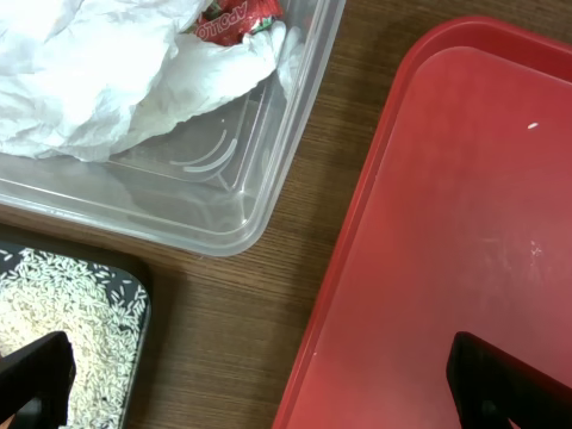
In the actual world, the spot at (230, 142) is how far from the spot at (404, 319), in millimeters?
~177 mm
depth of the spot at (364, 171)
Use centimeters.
~25.0 cm
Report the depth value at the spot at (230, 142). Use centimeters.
~24.4 cm
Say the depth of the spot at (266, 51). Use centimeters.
~21.8 cm
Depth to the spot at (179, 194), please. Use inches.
~9.7 in
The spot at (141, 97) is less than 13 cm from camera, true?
No
